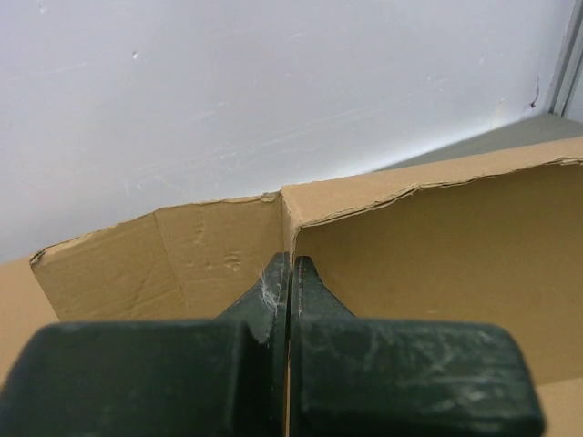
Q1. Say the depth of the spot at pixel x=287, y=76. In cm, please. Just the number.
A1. 47.1

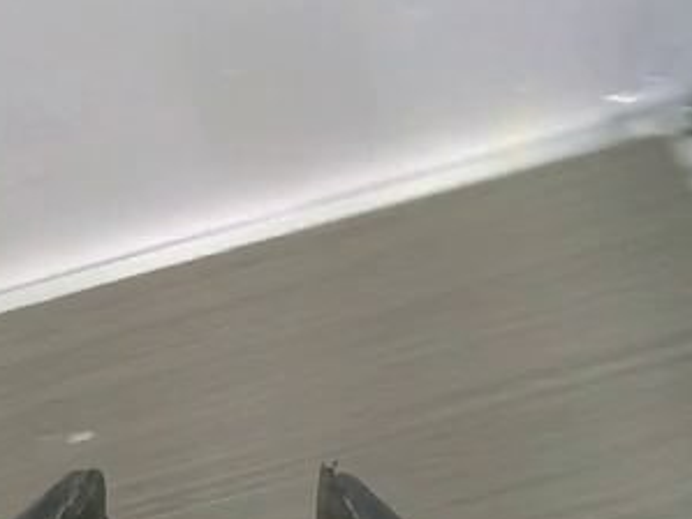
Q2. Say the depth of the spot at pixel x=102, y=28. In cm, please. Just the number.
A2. 47.2

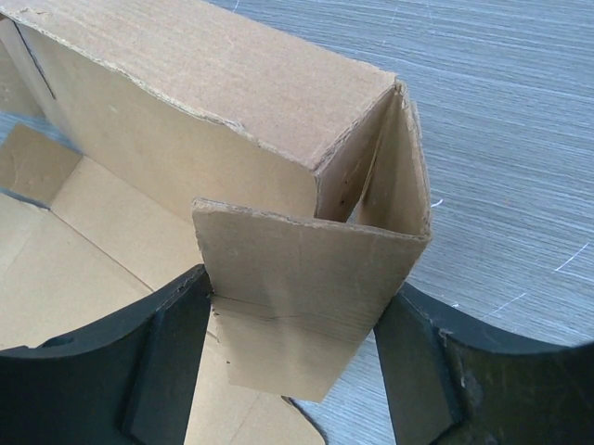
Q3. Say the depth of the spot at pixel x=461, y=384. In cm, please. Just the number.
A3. 6.5

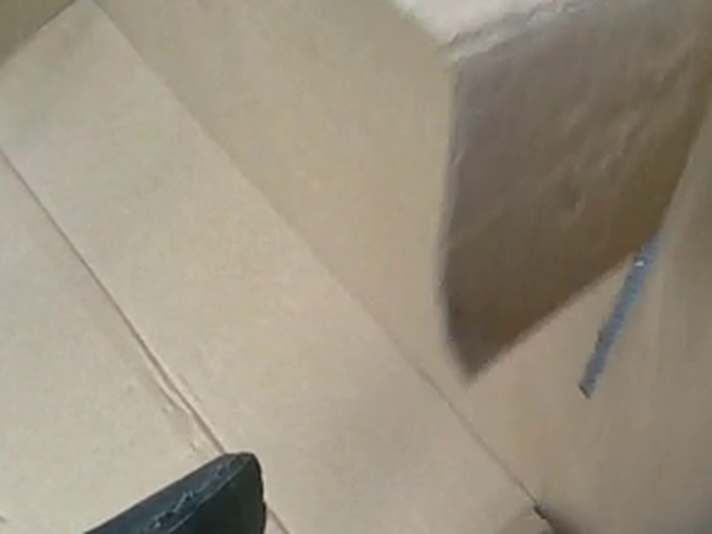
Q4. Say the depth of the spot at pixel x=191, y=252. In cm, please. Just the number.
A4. 32.7

